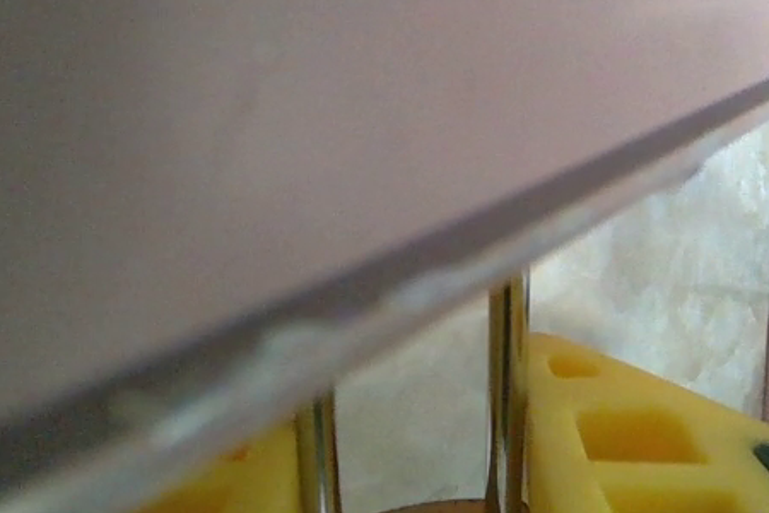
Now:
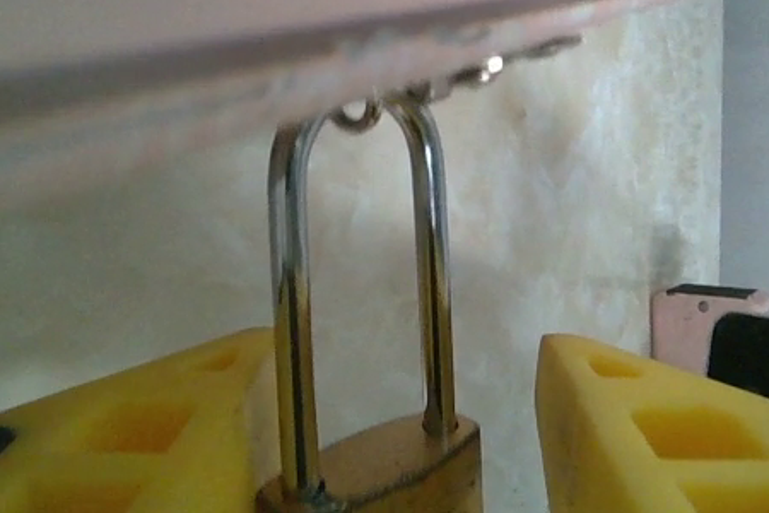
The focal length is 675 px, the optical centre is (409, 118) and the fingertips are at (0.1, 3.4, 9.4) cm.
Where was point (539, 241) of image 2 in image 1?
[646, 250]
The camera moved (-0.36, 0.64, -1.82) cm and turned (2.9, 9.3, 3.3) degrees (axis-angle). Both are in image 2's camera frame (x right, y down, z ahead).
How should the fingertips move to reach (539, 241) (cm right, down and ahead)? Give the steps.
Same point in image 1: (646, 250)
Lens distortion: small
Without the rotation = (646, 250) rotated by (-2.9, -9.3, -3.3) degrees = (538, 269)
Parallax in y = 269 − 241 = 28 px
Pixels from centre = 269 − 118 = 151 px
Depth = (focal length × move down − pixels from centre × move ahead) ÷ parallax = (675 × 0.64 − 151 × (-1.82)) ÷ 28 = (432 − (-274.82)) ÷ 28 = 706.82 ÷ 28 = 25.2 cm
Right of the camera = (x − centre x) × depth ÷ focal length = (539 − 409) × 25.2 ÷ 675 = 4.9 cm
Down from the camera = (y − centre y) × depth ÷ focal length = (241 − 118) × 25.2 ÷ 675 = 4.6 cm
From the fingertips = (right, down, depth) − fingertips = (4.9, 4.6, 25.2) − (0.1, 3.4, 9.4) = (4.8, 1.2, 15.8) cm
Would closing now pinch that exact spot? no
